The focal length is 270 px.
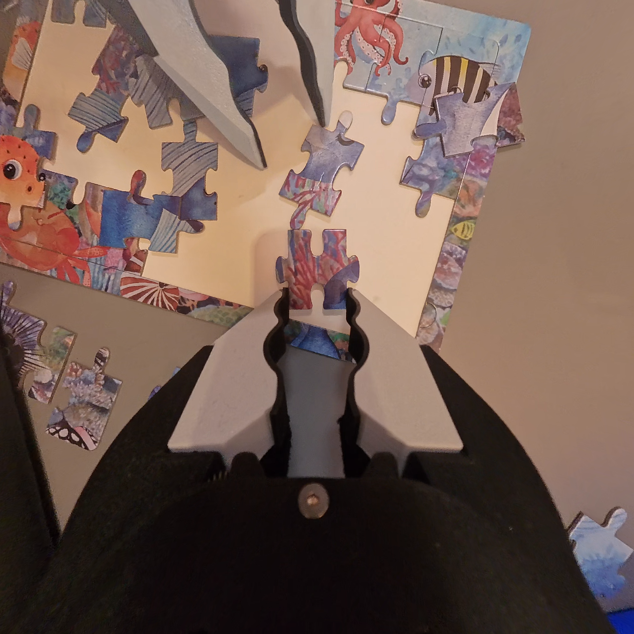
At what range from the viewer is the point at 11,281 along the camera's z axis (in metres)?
0.17

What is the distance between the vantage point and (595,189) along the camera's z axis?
154 mm

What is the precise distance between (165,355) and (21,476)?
0.10 meters

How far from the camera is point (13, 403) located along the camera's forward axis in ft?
0.52

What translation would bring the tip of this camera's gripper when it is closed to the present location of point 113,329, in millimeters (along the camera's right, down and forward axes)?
(-126, 23, 12)

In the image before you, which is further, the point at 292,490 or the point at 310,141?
the point at 310,141

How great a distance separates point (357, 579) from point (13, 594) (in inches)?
9.12

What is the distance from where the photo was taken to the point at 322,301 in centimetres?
16.0

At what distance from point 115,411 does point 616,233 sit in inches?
12.39

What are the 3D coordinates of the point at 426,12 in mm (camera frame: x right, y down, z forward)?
(65, -180, 157)

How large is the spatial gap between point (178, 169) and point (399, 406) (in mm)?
181

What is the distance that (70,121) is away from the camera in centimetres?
16.5

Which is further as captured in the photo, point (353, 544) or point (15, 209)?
point (15, 209)

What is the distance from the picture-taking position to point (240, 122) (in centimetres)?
12.8

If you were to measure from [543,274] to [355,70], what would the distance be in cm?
16.4

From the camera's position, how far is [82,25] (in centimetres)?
16.4

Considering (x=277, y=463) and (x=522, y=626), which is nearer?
(x=522, y=626)

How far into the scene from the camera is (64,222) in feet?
0.54

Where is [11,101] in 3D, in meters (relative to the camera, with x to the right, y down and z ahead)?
(-0.190, -0.134, 0.166)

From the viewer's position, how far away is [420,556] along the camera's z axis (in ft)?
0.14

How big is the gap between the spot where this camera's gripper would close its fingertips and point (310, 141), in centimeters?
9.1

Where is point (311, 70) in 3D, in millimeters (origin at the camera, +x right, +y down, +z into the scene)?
(-3, -119, 128)

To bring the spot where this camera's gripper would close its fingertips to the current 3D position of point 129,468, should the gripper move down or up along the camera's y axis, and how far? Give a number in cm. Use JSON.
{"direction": "down", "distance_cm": 4.8}

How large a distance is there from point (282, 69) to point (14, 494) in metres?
0.29

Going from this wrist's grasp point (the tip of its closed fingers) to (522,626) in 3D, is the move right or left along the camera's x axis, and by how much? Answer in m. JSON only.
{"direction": "right", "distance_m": 0.028}
